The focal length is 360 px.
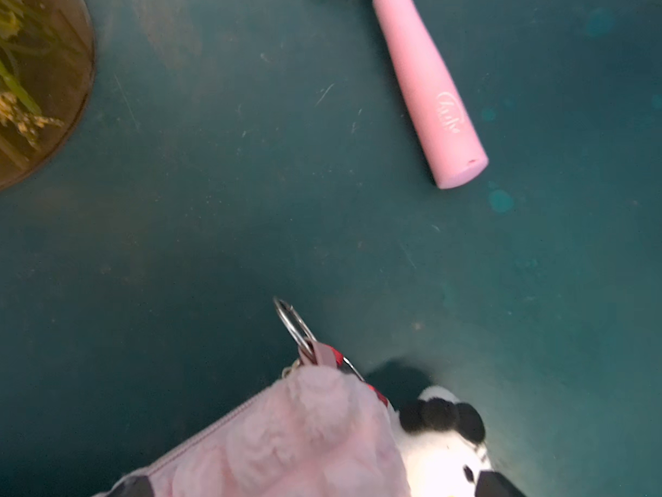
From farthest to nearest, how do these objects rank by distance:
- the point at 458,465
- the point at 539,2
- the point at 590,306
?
the point at 539,2 > the point at 590,306 > the point at 458,465

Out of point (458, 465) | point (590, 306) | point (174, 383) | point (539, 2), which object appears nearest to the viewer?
point (458, 465)

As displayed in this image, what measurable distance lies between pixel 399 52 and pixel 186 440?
8.21 inches

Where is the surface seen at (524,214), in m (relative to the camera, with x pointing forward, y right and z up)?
(0.201, 0.102, 0.016)

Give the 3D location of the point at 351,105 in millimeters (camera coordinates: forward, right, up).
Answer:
(203, 10, 71)

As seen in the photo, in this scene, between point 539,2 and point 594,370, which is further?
point 539,2

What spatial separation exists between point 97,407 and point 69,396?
0.050 ft

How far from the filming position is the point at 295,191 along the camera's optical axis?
194mm

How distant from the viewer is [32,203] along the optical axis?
18.4cm

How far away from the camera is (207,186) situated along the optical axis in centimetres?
19.2

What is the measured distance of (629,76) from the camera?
0.217 metres

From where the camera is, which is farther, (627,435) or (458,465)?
(627,435)

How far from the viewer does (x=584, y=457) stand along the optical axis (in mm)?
183

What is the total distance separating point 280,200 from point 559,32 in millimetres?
180

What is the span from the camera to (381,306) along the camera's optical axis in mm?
188

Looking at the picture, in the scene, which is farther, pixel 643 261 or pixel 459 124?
pixel 643 261

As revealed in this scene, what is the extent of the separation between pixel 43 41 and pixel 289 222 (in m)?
0.144

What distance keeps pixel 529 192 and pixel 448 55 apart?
0.271ft

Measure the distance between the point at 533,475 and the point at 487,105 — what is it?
18.1cm

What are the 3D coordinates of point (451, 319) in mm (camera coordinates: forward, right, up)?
(189, 62, -35)

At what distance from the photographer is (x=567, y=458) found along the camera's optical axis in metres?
0.183

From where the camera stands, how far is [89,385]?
172mm

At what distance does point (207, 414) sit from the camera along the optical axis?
0.174 meters
